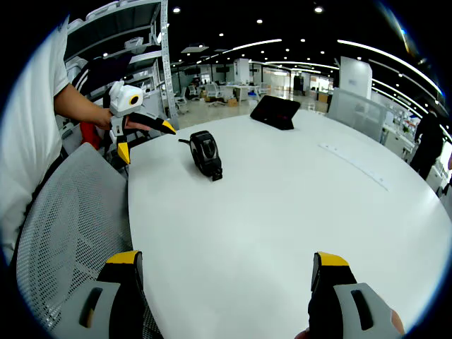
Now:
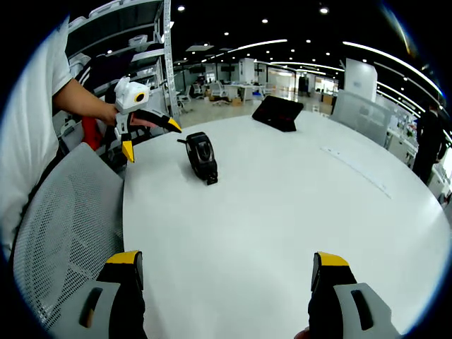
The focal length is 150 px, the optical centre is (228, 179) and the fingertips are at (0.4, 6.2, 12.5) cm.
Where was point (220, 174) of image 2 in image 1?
[225, 171]
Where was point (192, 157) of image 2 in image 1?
[196, 155]
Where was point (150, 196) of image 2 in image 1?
[154, 194]
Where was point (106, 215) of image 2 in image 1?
[112, 213]
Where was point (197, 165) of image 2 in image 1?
[202, 162]
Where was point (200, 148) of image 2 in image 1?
[205, 146]
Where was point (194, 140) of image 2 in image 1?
[199, 138]
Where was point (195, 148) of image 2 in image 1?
[200, 146]
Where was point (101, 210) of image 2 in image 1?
[106, 209]
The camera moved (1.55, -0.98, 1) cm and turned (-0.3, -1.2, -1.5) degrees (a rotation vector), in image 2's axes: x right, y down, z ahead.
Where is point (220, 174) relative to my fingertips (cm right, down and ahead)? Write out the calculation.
Same point in image 1: (225, 171)
Lens distortion: small
Without the rotation = (225, 171) rotated by (0.3, 1.2, 1.5) degrees = (228, 170)
Shift in x = 228 - 220 = 8 px, too small to triangulate
Depth by eye ≈ 32.1 cm
Right of the camera = (x - centre x) × depth / focal length = (220 - 228) × 32.1 / 150 = -1.7 cm
Down from the camera = (y - centre y) × depth / focal length = (174 - 179) × 32.1 / 150 = -1.1 cm
Offset = (right, down, depth) - fingertips = (-1.7, -1.1, 32.1) - (0.4, 6.2, 12.5) = (-2.1, -7.3, 19.6) cm
Would the fingertips close on that exact spot? no
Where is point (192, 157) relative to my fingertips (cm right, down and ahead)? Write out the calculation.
Same point in image 1: (196, 155)
Lens distortion: small
Without the rotation = (196, 155) rotated by (0.3, 1.2, 1.5) degrees = (200, 154)
Shift in x = 200 - 192 = 8 px, too small to triangulate
Depth by eye ≈ 31.5 cm
Right of the camera ≈ -7.8 cm
Down from the camera ≈ -4.7 cm
Offset = (right, down, depth) - fingertips = (-7.8, -4.7, 31.5) - (0.4, 6.2, 12.5) = (-8.2, -10.9, 19.0) cm
Would the fingertips close on that exact spot? no
